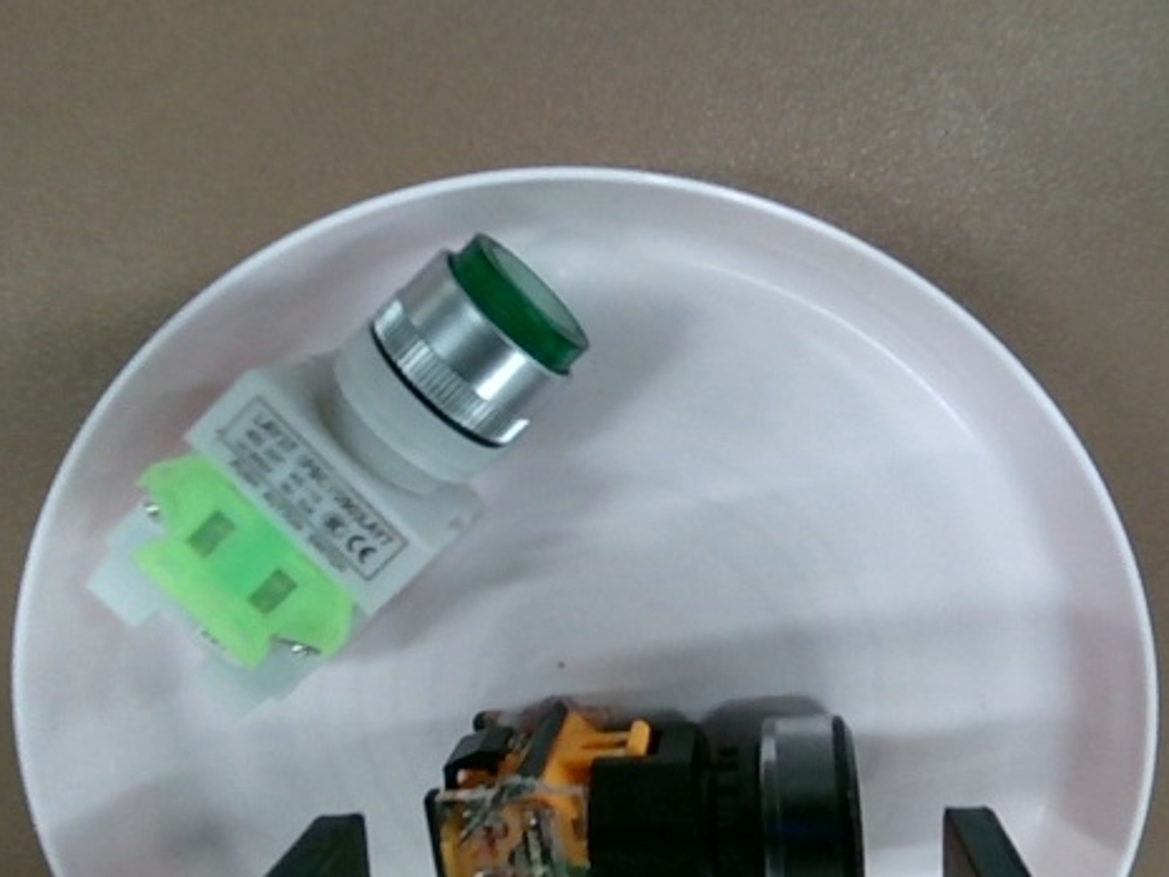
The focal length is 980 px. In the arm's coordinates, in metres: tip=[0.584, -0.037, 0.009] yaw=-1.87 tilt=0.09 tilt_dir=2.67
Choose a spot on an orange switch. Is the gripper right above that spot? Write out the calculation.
Orange switch: at (642, 850)
Spot straight below the gripper: (655, 827)
Error right in the picture: about -0.001 m
Error up in the picture: about 0.005 m (as if seen from straight overhead; perspective puts the point's pixel below the landing spot)
Picture right, in the arm's axes = (cos(yaw), sin(yaw)) = (cos(-1.87), sin(-1.87)) = (-0.295, -0.956)
Picture up, in the arm's axes = (-sin(yaw), cos(yaw)) = (0.956, -0.295)
Move = error right * picture right + error up * picture up = -0.001 * (-0.295, -0.956) + 0.005 * (0.956, -0.295) = (0.005, -0.001) m
Goal = tip + move = (0.584, -0.037) + (0.005, -0.001) = (0.589, -0.038) m
Distance to move = sqrt(0.005^2 + (-0.001)^2) = 0.005 m
Lined up (within 0.02 m)? 0.005 < 0.02, so yes
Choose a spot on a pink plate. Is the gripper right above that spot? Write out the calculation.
Pink plate: at (916, 498)
Spot straight below the gripper: (655, 827)
Error right in the picture: about 0.045 m
Error up in the picture: about 0.055 m
Picture right, in the arm's axes = (cos(yaw), sin(yaw)) = (cos(-1.87), sin(-1.87)) = (-0.295, -0.956)
Picture up, in the arm's axes = (-sin(yaw), cos(yaw)) = (0.956, -0.295)
Move = error right * picture right + error up * picture up = 0.045 * (-0.295, -0.956) + 0.055 * (0.956, -0.295) = (0.039, -0.059) m
Goal = tip + move = (0.584, -0.037) + (0.039, -0.059) = (0.623, -0.096) m
Distance to move = sqrt(0.039^2 + (-0.059)^2) = 0.071 m
Lined up (within 0.02 m)? 0.071 >= 0.02, so no
